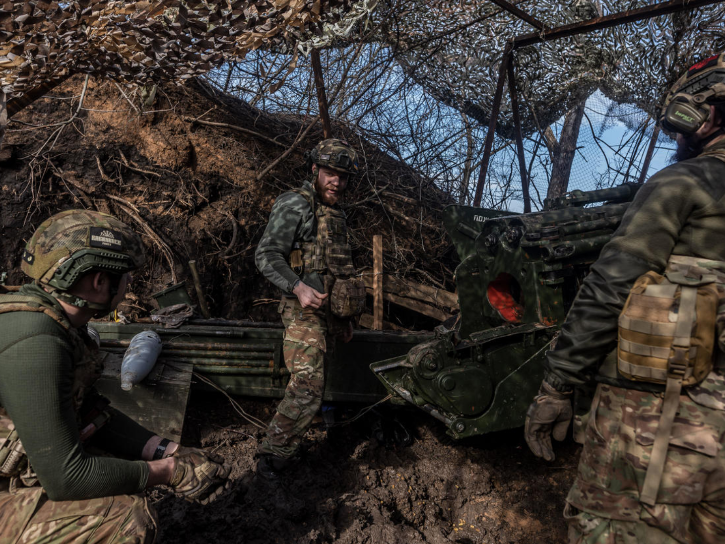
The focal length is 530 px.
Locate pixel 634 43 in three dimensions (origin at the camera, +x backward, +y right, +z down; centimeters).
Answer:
(-552, 278, -234)

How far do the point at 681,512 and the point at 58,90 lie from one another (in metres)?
6.92

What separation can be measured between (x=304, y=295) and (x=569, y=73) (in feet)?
14.9

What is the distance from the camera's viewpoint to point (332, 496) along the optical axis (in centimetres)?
350

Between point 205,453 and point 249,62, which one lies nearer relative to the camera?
point 205,453

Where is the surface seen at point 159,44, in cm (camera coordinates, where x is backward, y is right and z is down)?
(-290, -111, -125)

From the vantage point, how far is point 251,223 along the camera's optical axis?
20.0ft

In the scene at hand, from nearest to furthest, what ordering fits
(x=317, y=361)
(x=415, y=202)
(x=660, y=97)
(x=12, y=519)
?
(x=12, y=519), (x=317, y=361), (x=660, y=97), (x=415, y=202)

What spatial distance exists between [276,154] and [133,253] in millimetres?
4677

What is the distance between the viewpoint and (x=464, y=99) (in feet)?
22.1

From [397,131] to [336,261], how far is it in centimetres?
385

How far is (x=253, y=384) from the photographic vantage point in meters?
4.38

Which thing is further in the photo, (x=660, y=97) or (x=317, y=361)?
(x=660, y=97)

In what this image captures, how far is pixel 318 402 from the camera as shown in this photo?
3.58 meters

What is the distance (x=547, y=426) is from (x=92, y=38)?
9.50ft

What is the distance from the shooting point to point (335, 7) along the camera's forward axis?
338 centimetres

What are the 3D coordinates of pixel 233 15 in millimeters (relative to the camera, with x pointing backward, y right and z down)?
(-2915, -710, -1407)

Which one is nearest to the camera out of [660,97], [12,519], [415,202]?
[12,519]

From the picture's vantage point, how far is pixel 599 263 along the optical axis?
7.04 ft

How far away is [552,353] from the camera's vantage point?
7.30ft

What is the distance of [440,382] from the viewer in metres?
3.62

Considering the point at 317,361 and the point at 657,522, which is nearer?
the point at 657,522

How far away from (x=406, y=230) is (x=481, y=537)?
404 centimetres
